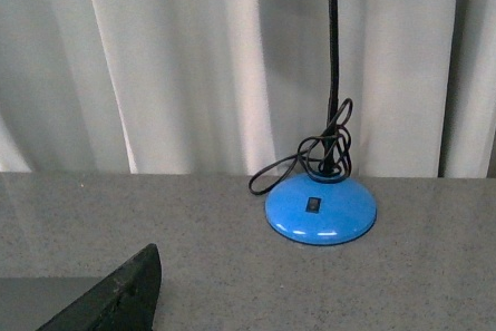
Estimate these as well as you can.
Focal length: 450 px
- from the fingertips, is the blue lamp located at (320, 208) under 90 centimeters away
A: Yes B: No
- A
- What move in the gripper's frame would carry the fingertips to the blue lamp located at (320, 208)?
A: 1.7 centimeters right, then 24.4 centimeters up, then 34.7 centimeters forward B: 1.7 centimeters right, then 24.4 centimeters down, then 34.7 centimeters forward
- B
